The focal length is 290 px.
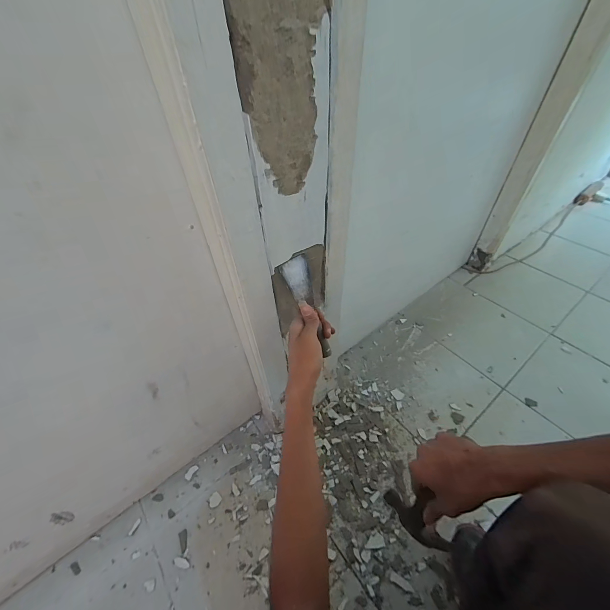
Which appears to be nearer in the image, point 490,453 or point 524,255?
point 490,453

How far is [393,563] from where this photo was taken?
1.962 feet

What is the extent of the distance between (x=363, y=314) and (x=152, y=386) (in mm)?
570

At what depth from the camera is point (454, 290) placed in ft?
3.630

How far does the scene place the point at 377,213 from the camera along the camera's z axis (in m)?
0.739

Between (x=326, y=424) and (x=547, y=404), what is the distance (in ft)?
1.964

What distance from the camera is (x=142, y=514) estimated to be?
65.9 cm

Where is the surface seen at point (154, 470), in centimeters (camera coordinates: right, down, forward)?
(-32.4, 35.4, 63.0)

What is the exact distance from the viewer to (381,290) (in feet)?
2.742

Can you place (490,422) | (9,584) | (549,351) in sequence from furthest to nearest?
(549,351), (490,422), (9,584)

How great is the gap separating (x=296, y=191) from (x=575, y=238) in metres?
1.562

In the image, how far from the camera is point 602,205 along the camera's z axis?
4.886 ft

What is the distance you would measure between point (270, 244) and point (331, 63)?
0.201 meters

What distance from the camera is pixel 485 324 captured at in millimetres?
997

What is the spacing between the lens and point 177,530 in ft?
2.108

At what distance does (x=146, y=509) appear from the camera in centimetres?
66.5

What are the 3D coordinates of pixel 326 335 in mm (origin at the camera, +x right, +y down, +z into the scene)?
(32, 47, 450)

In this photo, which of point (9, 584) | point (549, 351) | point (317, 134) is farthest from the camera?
point (549, 351)

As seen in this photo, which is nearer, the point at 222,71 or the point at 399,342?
the point at 222,71

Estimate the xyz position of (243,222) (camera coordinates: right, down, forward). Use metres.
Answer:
(-0.072, -0.097, 0.338)

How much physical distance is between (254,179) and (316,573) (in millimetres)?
444

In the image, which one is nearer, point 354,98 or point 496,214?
point 354,98

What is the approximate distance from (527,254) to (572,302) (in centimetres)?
28.1
